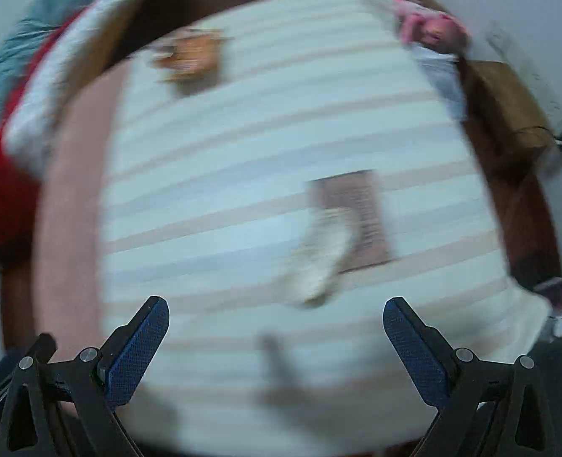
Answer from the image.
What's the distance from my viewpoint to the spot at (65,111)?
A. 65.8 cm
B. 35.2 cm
B

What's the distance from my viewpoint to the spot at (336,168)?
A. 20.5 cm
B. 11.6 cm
A

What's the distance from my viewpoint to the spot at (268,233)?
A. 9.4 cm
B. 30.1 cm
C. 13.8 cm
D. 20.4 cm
D

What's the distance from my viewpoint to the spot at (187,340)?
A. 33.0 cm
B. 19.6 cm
B

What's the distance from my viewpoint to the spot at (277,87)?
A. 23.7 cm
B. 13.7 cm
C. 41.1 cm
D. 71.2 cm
A

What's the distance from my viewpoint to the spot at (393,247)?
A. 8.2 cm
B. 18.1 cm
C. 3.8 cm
B

